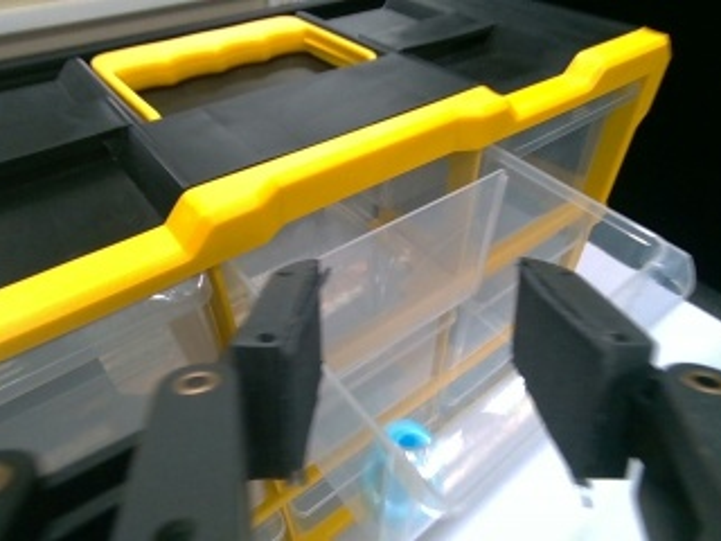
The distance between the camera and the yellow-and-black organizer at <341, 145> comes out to 15.9 centimetres.
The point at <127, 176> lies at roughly 16.0 centimetres from the camera.
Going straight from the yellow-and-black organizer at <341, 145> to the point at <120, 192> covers 7.1 centimetres.
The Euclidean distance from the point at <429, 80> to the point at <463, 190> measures 5.1 centimetres.
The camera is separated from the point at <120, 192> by 15.2 centimetres.
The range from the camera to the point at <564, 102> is 21.4 centimetres.
